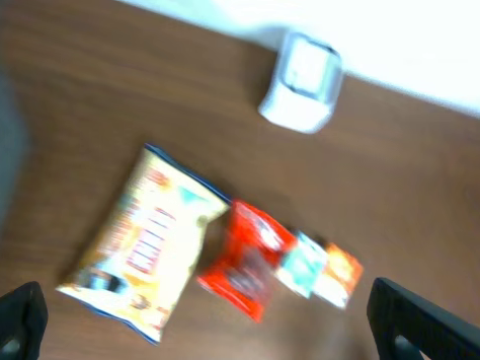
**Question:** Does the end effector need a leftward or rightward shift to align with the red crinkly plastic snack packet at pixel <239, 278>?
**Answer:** Right

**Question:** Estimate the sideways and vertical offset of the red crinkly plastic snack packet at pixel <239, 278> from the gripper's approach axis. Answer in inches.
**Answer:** Right: 1.5 in; down: 9.1 in

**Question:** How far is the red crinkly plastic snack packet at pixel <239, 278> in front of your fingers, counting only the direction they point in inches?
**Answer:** ~10.4 in

